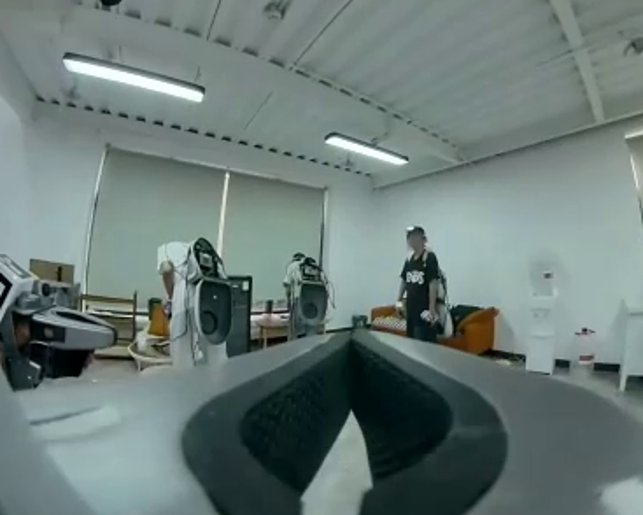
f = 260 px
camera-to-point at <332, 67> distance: 1.82 m
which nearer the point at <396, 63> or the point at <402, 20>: the point at <402, 20>
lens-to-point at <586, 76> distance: 1.14 m
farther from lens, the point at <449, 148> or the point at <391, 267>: the point at <391, 267>
